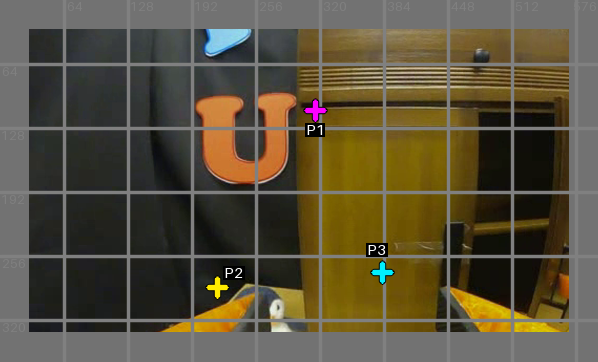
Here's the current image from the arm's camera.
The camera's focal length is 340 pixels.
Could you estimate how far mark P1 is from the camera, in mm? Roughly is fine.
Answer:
450
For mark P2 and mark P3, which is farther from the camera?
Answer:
mark P2
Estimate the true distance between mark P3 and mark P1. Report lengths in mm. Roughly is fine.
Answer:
290
